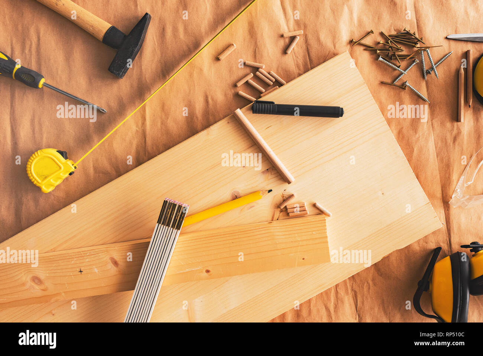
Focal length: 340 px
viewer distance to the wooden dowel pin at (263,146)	19.3 inches.
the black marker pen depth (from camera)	19.3 inches.
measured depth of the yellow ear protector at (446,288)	19.6 inches.
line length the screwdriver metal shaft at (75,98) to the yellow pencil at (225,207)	11.0 inches.
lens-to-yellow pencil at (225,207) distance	19.2 inches.
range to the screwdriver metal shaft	19.9 inches.
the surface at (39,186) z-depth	19.6 inches.
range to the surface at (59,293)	18.8 inches.
